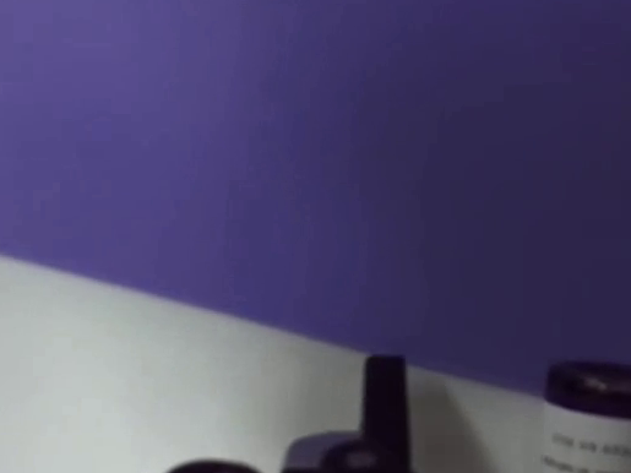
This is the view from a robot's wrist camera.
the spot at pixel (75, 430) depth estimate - 17.8 cm
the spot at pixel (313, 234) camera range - 17.6 cm
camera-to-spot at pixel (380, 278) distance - 17.6 cm
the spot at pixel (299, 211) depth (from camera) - 17.6 cm
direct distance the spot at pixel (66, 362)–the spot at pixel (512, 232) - 9.1 cm
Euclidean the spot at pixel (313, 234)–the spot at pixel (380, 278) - 1.6 cm
